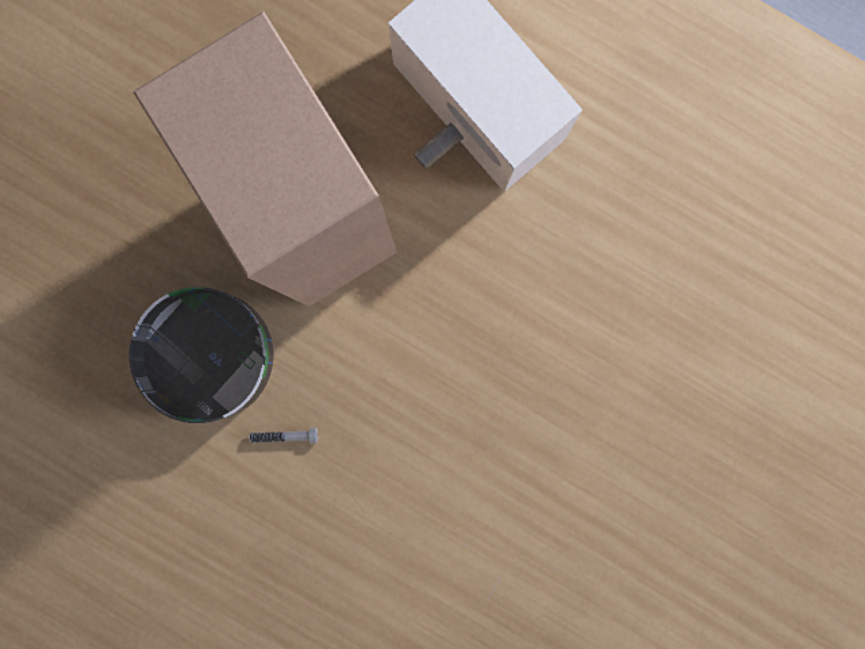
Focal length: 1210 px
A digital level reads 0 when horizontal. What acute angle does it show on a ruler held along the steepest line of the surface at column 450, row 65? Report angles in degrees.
~0 degrees

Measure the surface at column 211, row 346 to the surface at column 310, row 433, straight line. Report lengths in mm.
~61 millimeters

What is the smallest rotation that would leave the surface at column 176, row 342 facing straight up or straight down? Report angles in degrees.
~0 degrees

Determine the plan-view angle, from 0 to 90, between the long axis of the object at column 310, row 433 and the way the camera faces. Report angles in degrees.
~89 degrees

